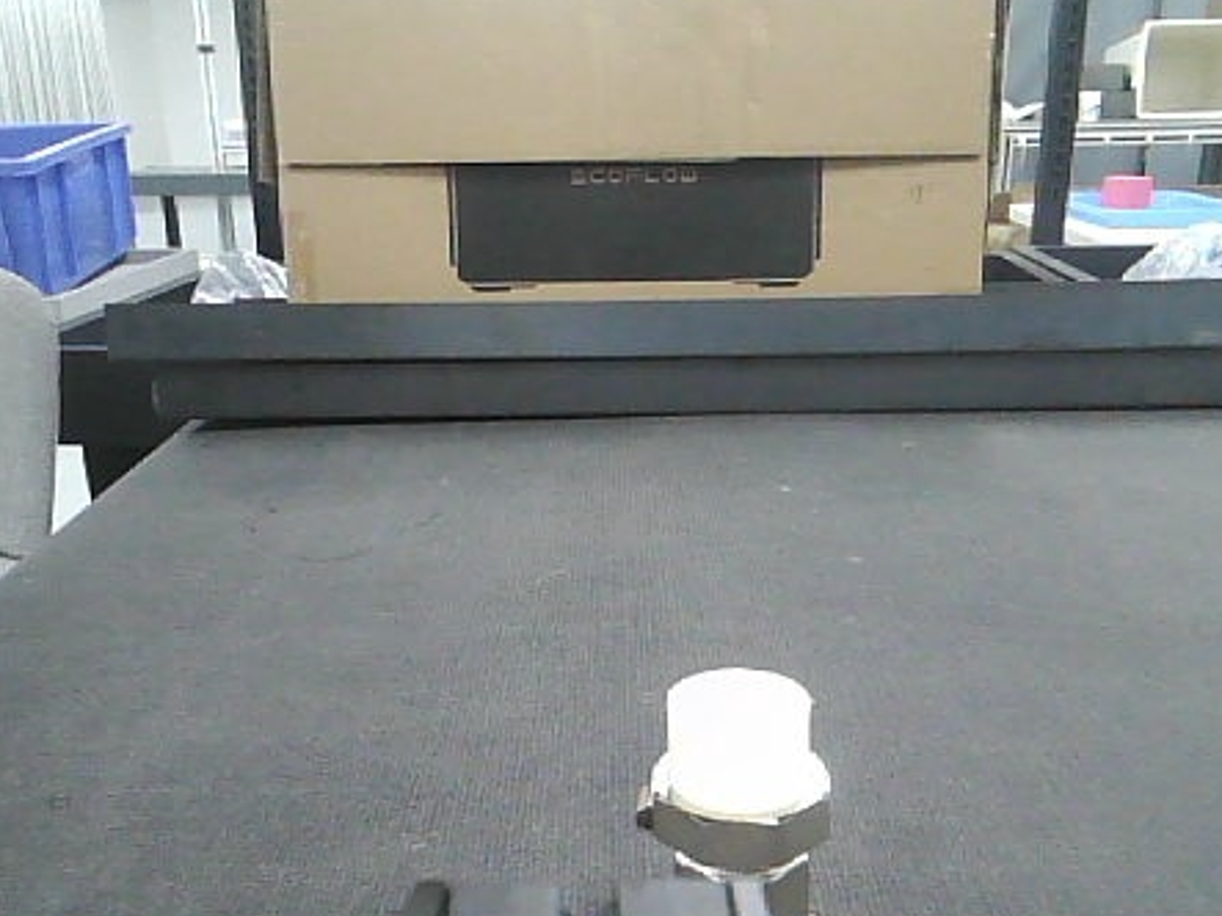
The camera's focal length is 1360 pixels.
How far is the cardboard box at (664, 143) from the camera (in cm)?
85.5
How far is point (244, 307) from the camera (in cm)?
92.3
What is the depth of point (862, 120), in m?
0.854
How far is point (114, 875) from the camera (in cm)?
40.6
